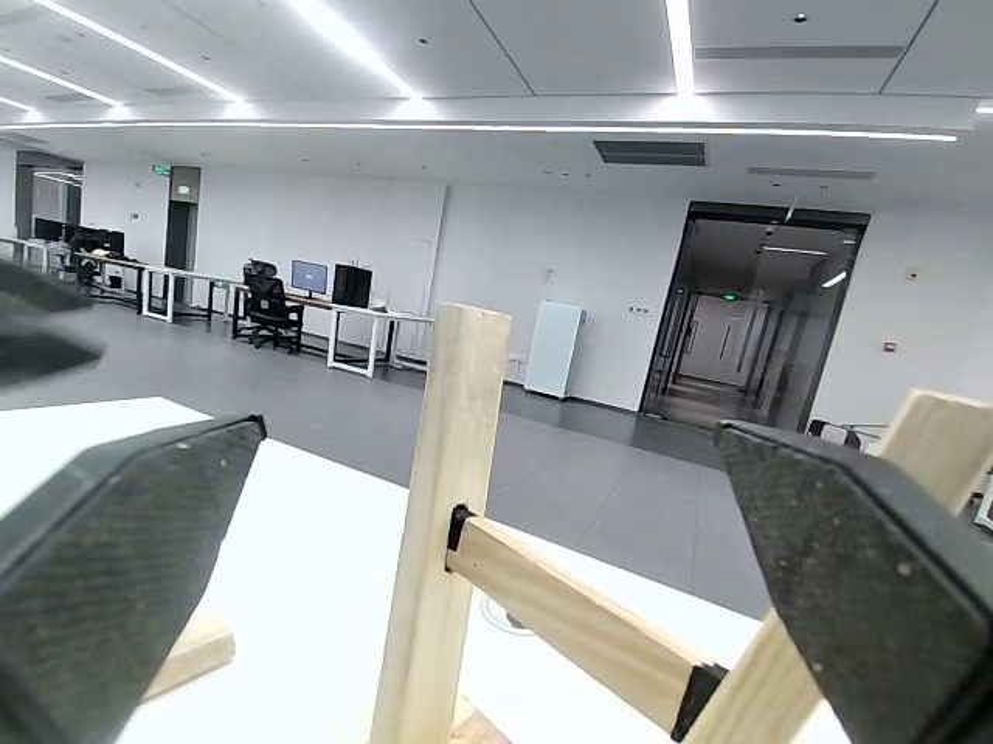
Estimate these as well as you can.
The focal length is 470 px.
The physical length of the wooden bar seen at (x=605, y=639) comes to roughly 10 cm.
